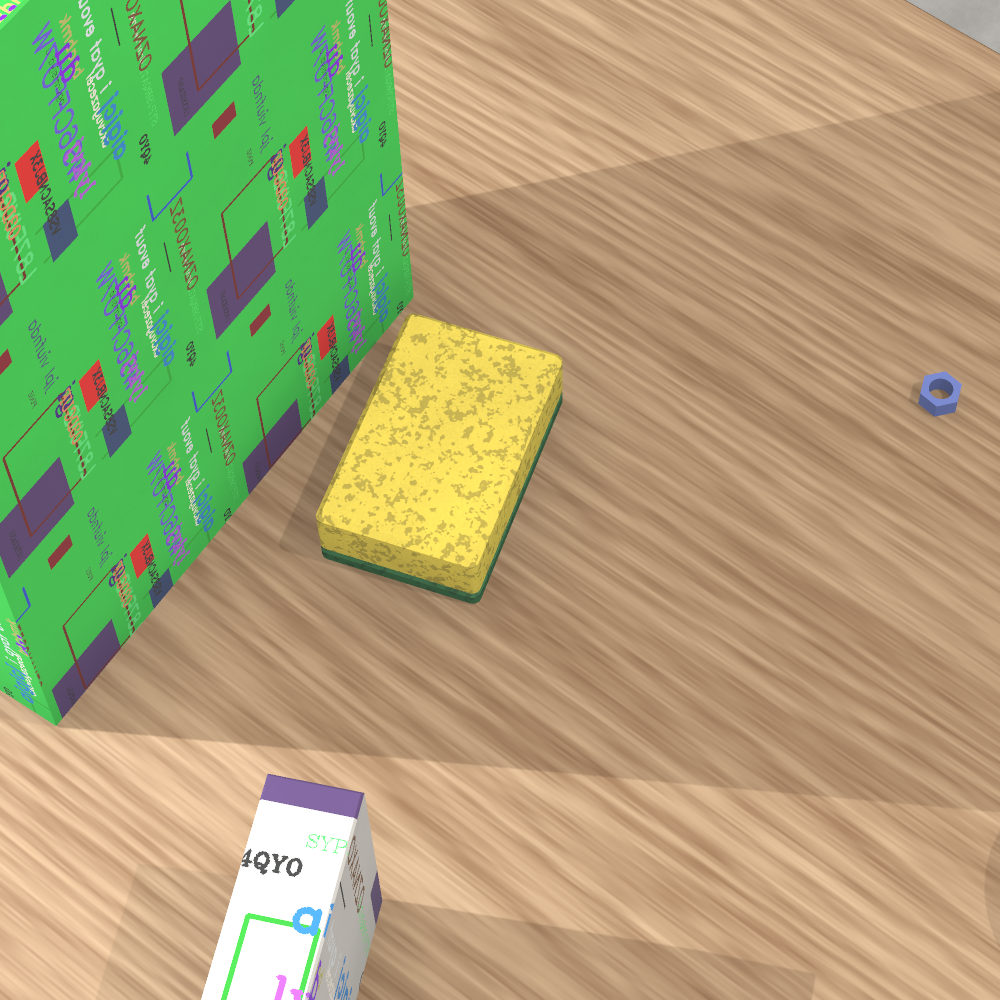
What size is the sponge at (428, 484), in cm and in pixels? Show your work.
Real size ≈ 8.9 cm
Edge pixels: (390, 577), (490, 335)
Apparent size = √((490 - 390)² + (577 - 335)²) = 262 px
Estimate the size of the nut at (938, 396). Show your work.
Real size ≈ 1.6 cm
Edge pixels: (934, 416), (945, 371)
Apparent size = √((945 - 934)² + (416 - 371)²) = 46 px
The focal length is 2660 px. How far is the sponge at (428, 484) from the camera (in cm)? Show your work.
Depth = focal length × real size / apparent size = 2660 × 8.9 / 262 = 90.4 cm
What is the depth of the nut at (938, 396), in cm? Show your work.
Depth = focal length × real size / apparent size = 2660 × 1.6 / 46 = 92.5 cm
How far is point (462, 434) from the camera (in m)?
0.873
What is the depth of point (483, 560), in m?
0.857
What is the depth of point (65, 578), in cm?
80.5
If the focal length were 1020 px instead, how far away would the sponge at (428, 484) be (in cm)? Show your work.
Depth = focal length × real size / apparent size = 1020 × 8.9 / 262 = 34.6 cm
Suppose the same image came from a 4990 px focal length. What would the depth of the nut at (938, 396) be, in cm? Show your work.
Depth = focal length × real size / apparent size = 4990 × 1.6 / 46 = 173.6 cm
